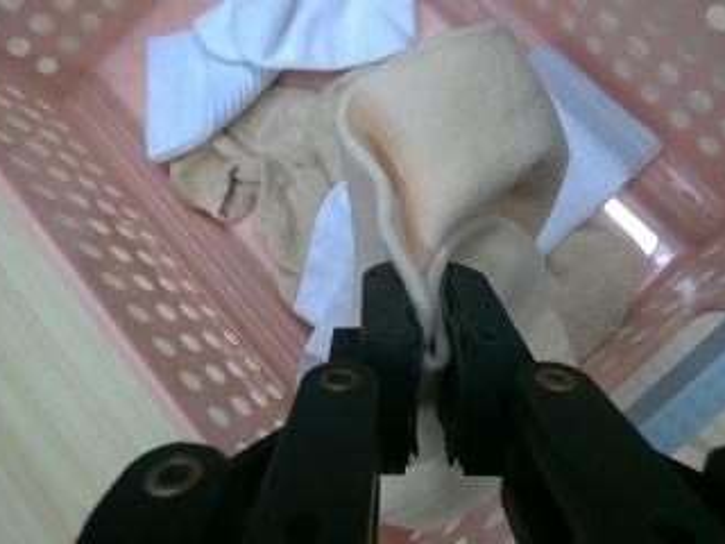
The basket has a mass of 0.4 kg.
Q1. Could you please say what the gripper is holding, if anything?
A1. The gripper is holding a beige sock.

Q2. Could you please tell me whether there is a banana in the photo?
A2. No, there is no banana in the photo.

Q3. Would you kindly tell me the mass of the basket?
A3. The basket has a mass of 0.4 kg.

Q4. camera to the spot at pixel x=112, y=64 longer than camera to the beige knitted sock at x=454, y=148?
A4. Yep.

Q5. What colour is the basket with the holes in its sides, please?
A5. Pink.

